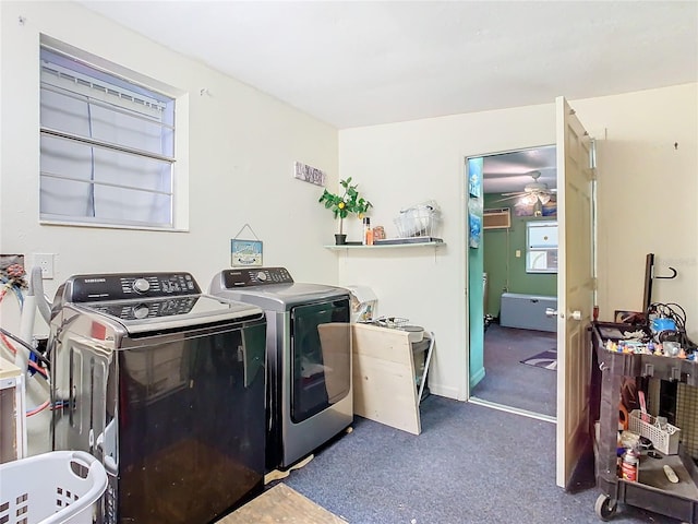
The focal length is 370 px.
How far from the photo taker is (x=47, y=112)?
183cm

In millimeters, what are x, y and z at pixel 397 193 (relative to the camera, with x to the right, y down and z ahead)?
(446, -626, 3410)

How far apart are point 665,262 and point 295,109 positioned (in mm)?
2925

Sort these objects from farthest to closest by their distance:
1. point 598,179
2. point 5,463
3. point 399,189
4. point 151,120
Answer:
point 399,189
point 598,179
point 151,120
point 5,463

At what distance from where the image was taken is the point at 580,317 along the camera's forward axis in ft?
6.79

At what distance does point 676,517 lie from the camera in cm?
162

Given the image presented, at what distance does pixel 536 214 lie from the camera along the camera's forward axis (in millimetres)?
6270

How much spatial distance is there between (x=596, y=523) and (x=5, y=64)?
3.30m

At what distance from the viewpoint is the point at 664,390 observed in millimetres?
2291

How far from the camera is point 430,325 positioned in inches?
129

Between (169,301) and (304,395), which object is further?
(304,395)

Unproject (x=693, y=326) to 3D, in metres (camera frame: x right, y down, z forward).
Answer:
(2.23, 0.42, 2.40)

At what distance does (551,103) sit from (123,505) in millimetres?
3444

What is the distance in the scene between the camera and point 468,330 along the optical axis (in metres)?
3.15

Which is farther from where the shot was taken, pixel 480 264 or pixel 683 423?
pixel 480 264

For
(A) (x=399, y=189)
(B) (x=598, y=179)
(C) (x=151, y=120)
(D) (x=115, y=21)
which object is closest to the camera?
(D) (x=115, y=21)

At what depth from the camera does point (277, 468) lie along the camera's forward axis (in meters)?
2.08

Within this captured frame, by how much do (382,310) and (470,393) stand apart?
1053 mm

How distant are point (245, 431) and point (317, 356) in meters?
0.64

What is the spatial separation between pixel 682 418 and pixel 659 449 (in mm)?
557

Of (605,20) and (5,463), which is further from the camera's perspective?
(605,20)

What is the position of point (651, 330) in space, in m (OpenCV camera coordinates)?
(1.66, 0.37, 2.03)

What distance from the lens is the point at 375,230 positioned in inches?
136
